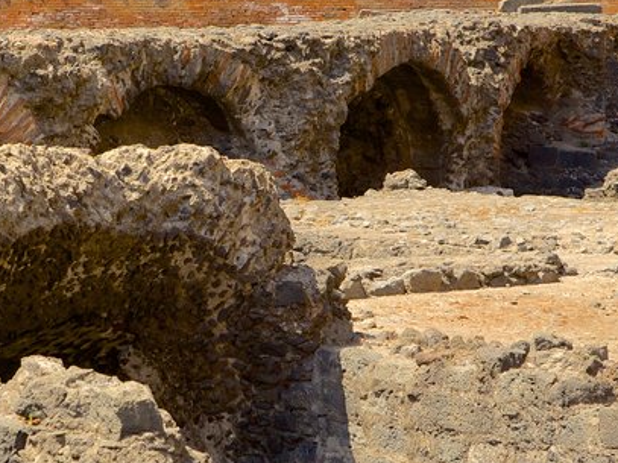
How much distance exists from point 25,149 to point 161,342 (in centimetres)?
120

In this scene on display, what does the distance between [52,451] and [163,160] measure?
2630 millimetres

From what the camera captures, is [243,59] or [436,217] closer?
[436,217]

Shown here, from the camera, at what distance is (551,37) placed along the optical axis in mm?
20910

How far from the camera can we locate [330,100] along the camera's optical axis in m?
18.4

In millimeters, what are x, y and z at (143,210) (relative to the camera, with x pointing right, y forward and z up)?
(-649, 8448, 83)

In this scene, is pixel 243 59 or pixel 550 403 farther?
pixel 243 59

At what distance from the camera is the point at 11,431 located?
6214 millimetres

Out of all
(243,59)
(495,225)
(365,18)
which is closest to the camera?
(495,225)

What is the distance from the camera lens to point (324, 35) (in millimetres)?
18365

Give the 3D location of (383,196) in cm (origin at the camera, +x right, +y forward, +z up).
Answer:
(55, 1598, 26)

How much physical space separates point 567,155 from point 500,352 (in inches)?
515

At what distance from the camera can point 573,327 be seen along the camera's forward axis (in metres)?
10.5

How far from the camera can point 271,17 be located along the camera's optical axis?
25137 millimetres

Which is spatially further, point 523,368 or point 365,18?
point 365,18

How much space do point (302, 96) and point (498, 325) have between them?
26.0 feet

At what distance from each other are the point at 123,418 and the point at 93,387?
162 mm

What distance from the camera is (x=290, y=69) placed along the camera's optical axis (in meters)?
18.1

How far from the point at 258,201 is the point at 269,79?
9.07 meters

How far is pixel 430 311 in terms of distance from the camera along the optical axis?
10809 millimetres

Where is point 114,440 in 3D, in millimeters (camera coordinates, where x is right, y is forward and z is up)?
(-564, 6257, -608)

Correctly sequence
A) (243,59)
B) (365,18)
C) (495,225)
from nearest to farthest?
1. (495,225)
2. (243,59)
3. (365,18)

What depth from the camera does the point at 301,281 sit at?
29.4 feet
